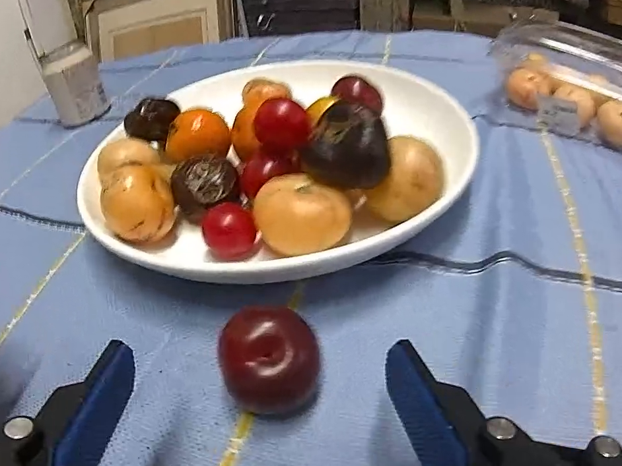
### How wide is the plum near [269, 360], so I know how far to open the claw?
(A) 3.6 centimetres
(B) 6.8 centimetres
A

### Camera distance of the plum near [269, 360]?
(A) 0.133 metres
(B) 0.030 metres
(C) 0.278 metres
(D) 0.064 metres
A

